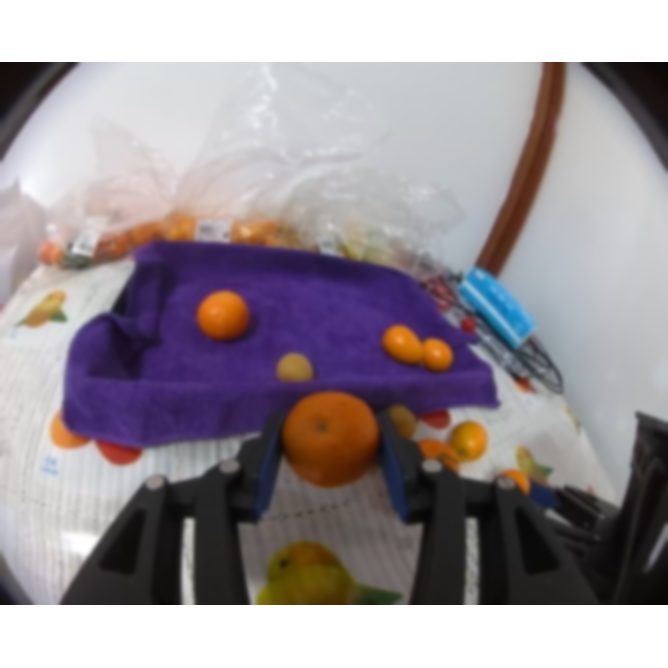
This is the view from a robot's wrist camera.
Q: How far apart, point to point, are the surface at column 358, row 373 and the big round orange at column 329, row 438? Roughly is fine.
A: Around 12 centimeters.
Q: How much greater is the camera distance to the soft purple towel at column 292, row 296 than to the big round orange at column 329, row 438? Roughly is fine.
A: Around 18 centimeters.
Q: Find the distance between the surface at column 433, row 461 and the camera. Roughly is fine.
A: Around 8 centimeters.
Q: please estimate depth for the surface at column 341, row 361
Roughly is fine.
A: Around 22 centimeters.
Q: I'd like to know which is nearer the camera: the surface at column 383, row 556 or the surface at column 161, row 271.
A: The surface at column 383, row 556.
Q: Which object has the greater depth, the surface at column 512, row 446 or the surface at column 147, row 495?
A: The surface at column 512, row 446.
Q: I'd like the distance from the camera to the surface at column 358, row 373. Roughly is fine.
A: Around 21 centimeters.
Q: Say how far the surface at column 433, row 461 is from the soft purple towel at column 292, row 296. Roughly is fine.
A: Around 23 centimeters.
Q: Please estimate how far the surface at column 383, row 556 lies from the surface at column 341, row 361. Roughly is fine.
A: Around 16 centimeters.
